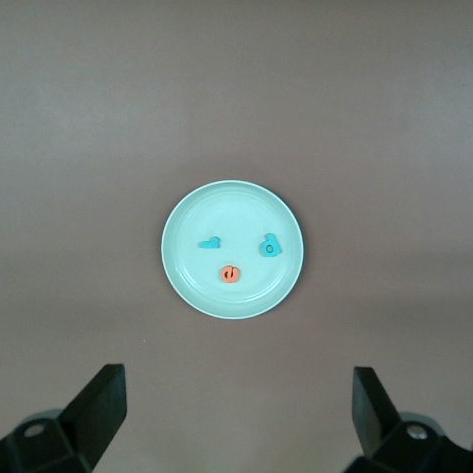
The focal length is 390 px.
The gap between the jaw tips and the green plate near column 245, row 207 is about 39.7 centimetres.
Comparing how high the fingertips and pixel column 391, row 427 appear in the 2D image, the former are higher.
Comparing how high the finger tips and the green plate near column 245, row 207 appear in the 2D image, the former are lower.
